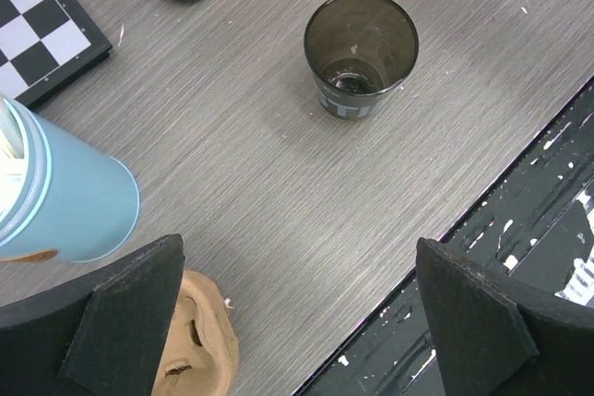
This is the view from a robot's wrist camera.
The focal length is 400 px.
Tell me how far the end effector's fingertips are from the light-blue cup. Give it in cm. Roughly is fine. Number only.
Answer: 21
